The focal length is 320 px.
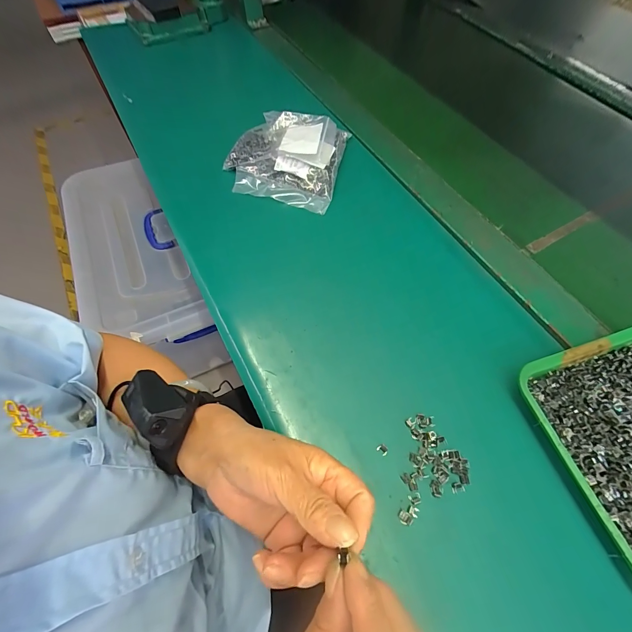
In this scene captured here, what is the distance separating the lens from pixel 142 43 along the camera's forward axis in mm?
624

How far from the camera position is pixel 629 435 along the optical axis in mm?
257

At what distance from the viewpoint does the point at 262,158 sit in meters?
0.420

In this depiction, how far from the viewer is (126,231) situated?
34.99 inches

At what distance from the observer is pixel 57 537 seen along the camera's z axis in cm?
16.8

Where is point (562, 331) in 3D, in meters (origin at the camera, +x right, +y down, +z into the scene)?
(0.258, 0.016, 0.332)

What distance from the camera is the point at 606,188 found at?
475 mm

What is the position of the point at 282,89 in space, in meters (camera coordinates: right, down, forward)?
(-0.084, -0.559, 0.784)

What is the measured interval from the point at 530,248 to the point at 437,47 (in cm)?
92.8

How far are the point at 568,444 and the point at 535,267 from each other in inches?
7.81

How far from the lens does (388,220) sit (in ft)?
1.445

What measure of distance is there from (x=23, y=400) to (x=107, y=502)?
0.089 m

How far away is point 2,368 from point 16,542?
10.8 centimetres

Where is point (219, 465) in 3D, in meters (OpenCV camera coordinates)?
(-0.068, 0.106, 0.224)

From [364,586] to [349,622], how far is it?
17 mm

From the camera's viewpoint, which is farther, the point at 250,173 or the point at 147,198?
the point at 147,198

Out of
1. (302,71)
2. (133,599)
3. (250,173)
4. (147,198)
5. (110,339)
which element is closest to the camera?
(133,599)

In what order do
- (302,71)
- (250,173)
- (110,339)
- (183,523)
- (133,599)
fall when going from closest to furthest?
1. (133,599)
2. (183,523)
3. (110,339)
4. (250,173)
5. (302,71)

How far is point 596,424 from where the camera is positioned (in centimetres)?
26.7

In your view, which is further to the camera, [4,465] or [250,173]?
[250,173]

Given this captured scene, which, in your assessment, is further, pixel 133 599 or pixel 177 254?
pixel 177 254

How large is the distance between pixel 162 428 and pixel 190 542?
0.097 metres

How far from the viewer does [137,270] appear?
2.878ft
